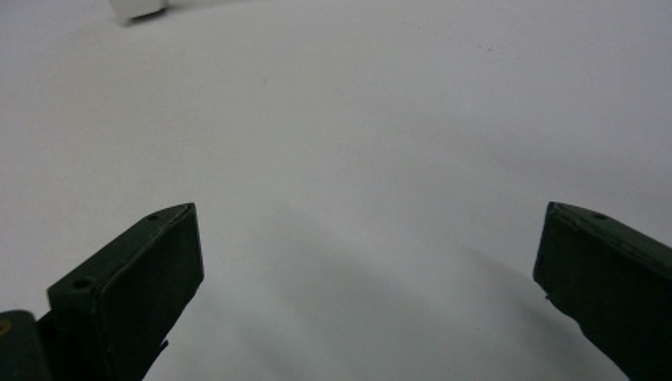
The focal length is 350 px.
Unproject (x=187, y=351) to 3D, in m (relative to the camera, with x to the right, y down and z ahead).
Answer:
(-0.050, 0.054, 0.115)

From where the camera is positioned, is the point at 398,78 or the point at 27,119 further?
the point at 27,119

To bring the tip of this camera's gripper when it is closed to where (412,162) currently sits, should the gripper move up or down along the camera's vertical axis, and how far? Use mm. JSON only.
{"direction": "up", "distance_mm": 18}

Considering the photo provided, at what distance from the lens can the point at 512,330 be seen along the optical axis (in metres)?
0.105

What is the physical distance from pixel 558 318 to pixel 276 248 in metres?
0.096

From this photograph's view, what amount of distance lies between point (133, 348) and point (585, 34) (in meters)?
0.226

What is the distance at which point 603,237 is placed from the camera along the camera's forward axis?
0.230ft

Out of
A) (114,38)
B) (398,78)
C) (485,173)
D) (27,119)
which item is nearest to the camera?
(485,173)

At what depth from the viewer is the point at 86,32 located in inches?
10.10

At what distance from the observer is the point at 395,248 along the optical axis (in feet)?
0.410

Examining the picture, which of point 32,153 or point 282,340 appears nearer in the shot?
point 282,340

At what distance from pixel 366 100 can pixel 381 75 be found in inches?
0.79

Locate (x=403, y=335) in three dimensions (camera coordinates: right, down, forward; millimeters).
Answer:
(21, 46, 108)

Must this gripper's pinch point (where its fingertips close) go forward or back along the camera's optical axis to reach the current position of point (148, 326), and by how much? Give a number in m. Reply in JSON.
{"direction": "back", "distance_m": 0.045}

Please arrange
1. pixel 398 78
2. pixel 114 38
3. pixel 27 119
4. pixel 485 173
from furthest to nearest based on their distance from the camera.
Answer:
pixel 114 38
pixel 27 119
pixel 398 78
pixel 485 173

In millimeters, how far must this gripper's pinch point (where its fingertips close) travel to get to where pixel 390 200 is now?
27

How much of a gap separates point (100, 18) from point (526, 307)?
0.337 metres

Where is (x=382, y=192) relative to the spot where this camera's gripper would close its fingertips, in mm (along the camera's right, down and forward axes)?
(10, -5, 26)

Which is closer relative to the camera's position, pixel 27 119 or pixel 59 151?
pixel 59 151

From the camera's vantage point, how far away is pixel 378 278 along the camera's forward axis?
120 millimetres

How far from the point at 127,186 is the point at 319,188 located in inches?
3.65

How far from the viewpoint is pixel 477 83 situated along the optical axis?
0.541ft

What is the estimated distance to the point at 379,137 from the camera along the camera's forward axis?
155 mm

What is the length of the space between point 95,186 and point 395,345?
154mm

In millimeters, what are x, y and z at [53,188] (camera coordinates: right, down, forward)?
(-139, -1, 168)

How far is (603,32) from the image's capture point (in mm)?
172

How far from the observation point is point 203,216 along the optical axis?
145mm
